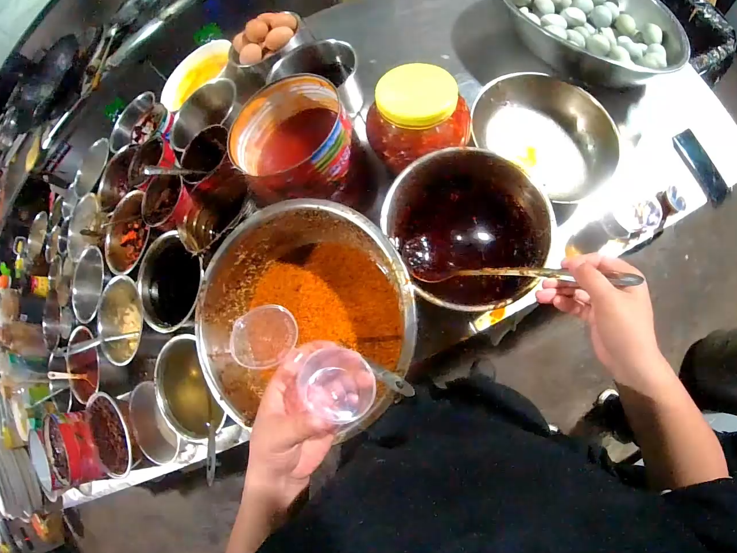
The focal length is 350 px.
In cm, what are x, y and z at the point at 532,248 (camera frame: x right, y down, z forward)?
(20.7, -3.8, 41.5)

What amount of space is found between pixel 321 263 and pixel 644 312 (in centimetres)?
41.2

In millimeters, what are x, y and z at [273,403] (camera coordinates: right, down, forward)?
(-81, 103, 275)

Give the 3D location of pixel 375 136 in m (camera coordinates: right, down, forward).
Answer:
(0.005, -0.180, 0.430)

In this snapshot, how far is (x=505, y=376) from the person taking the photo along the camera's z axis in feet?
3.957

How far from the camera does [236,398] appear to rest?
42.0 cm

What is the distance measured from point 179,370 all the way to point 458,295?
46.3cm

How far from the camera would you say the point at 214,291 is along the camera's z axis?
0.462 meters

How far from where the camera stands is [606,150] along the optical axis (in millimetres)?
441

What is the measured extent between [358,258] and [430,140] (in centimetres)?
18.6

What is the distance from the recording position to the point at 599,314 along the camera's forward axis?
0.249 meters

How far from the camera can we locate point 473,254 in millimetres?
438

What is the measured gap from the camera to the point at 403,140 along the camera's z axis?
1.340 ft

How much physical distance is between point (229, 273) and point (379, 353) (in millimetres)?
241

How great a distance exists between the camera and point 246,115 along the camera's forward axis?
437 millimetres

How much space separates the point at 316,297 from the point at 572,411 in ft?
3.914

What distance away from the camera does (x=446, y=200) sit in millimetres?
457

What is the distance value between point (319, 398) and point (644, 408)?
0.300 m
